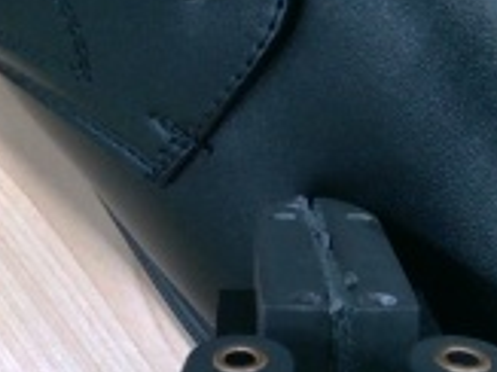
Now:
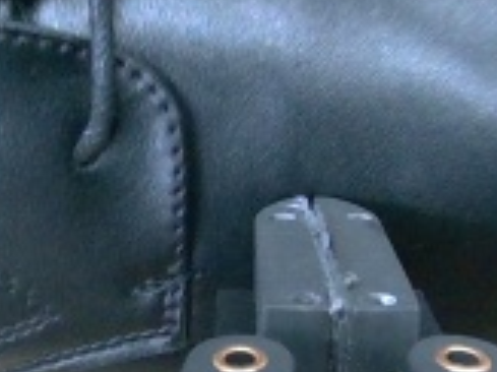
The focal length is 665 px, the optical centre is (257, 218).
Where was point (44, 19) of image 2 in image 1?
out of view
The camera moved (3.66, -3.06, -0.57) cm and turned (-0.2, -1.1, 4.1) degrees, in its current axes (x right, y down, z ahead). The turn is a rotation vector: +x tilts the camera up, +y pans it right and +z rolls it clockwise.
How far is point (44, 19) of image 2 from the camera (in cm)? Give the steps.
Same point in image 1: out of view, so can't triangulate
Depth by eye ≈ 9.3 cm
